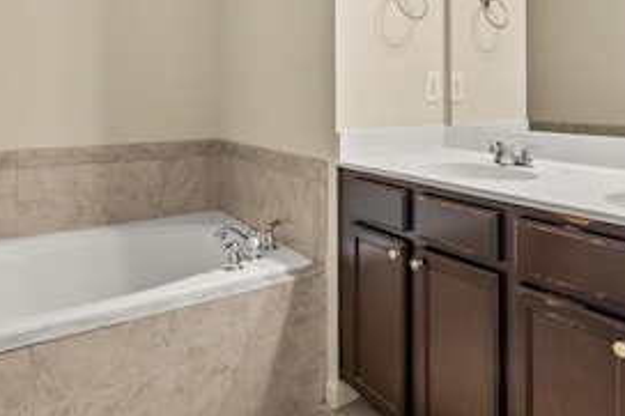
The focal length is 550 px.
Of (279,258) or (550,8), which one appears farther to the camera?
(279,258)

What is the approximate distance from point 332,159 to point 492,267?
759 millimetres

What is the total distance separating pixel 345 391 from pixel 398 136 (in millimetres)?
949

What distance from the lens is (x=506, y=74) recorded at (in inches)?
78.3

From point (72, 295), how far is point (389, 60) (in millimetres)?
1625

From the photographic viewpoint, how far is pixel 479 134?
208cm

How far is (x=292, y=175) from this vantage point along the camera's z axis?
2.22 m

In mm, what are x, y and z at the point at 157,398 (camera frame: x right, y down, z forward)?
(-442, 535, 1849)

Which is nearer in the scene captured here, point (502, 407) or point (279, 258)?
point (502, 407)

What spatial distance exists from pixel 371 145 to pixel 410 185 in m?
0.40

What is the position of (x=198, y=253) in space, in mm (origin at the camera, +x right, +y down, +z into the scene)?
(-485, 169, 2618)

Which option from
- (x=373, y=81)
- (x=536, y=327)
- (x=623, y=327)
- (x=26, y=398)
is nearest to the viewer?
(x=623, y=327)

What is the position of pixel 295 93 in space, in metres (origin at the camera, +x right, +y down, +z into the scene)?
(-0.06, -0.47, 2.15)

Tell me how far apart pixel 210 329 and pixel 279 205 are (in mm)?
620

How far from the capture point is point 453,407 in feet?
5.40

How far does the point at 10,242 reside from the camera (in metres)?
2.45

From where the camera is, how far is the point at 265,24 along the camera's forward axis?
2.31 meters

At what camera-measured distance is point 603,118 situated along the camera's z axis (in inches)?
66.5

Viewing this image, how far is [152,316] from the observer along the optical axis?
1796mm

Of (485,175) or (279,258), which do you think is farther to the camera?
(279,258)

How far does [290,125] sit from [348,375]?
942 millimetres

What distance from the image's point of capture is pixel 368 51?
6.38 feet

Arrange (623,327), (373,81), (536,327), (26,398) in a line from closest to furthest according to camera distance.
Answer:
1. (623,327)
2. (536,327)
3. (26,398)
4. (373,81)
